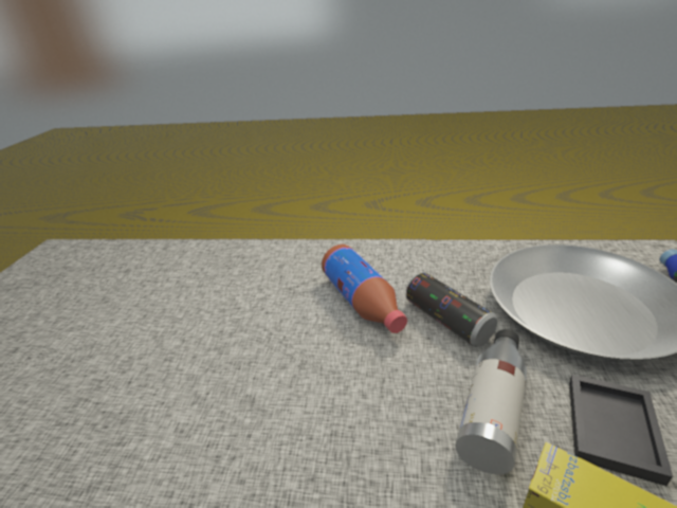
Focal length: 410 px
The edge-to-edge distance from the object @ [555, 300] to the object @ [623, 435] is 2.8 centimeters.
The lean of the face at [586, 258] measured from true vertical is 46°.
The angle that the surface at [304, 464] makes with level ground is 0°.
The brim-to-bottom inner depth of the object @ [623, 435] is 1.0 centimeters.
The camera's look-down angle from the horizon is 32°.
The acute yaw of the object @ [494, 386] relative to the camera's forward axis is 28°.
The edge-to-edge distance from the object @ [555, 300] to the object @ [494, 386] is 2.1 centimeters.
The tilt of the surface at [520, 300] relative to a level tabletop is 0°.
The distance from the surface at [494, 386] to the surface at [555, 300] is 26.7 centimeters.
